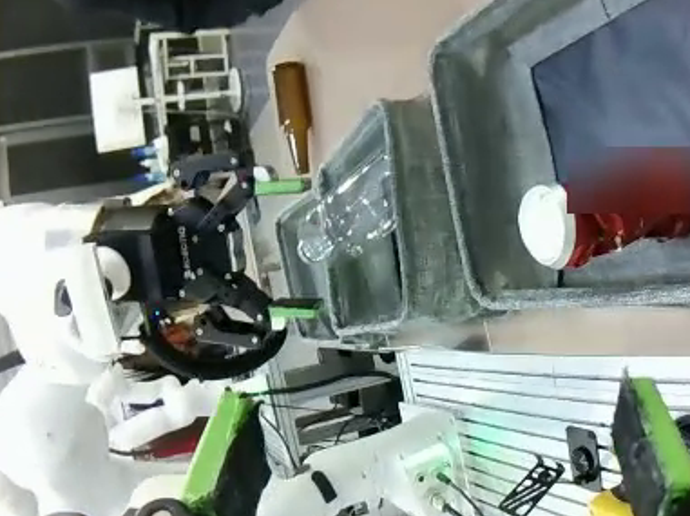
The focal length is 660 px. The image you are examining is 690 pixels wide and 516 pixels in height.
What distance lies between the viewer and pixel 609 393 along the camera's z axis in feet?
2.318

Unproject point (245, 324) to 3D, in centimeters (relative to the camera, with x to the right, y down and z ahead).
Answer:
(-7.8, 5.2, 50.4)

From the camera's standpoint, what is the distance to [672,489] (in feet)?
0.338

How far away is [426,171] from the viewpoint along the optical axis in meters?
0.595

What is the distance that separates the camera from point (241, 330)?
19.72 inches

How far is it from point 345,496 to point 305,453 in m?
1.539

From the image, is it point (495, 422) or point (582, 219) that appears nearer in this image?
point (582, 219)

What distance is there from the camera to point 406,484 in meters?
1.089

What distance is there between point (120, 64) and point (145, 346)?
6.187 metres

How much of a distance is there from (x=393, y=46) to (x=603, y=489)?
0.608 metres

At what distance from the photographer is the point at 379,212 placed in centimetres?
85.3

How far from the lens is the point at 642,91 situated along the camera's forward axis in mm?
408

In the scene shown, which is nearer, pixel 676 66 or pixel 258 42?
pixel 676 66

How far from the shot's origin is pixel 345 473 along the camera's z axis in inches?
42.83

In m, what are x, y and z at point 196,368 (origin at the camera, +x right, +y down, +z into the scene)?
(-0.119, 0.088, 0.512)

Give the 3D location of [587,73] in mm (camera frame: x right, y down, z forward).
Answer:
(181, -139, 457)

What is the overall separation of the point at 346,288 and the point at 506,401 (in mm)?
301

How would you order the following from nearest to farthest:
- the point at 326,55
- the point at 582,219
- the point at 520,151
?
the point at 582,219
the point at 520,151
the point at 326,55

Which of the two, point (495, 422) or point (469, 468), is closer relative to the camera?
point (495, 422)

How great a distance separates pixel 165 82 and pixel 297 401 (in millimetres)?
3648

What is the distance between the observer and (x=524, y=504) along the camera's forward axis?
0.724 meters

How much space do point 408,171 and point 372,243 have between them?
275mm

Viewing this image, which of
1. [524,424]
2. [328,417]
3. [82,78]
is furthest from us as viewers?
[82,78]
